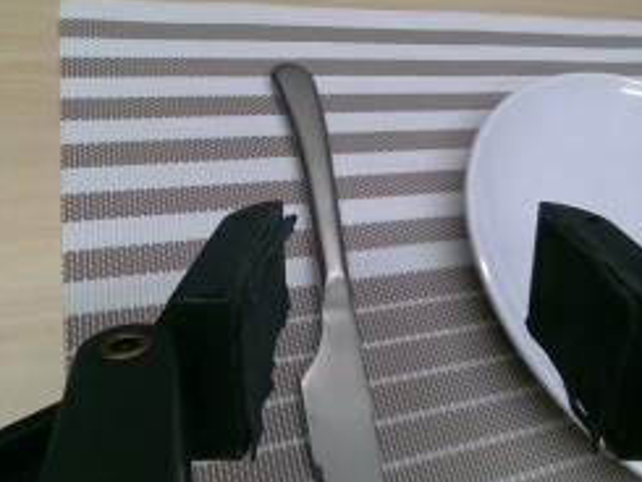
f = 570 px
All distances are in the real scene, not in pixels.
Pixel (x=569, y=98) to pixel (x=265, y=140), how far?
0.144m.
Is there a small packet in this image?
No.
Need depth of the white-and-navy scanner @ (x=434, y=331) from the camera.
Not in this picture.
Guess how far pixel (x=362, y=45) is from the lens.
0.270m.
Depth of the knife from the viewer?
0.213m.
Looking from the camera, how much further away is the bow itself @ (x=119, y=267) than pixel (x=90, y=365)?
Not in frame.
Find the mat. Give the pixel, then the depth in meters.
(x=163, y=103), 0.229m
